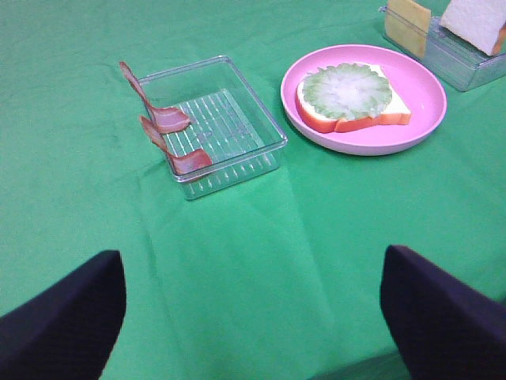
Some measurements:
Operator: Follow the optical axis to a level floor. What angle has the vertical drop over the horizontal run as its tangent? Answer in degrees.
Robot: ~52°
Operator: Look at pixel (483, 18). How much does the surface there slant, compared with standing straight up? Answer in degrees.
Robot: ~9°
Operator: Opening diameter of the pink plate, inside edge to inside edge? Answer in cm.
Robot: ~19.7 cm
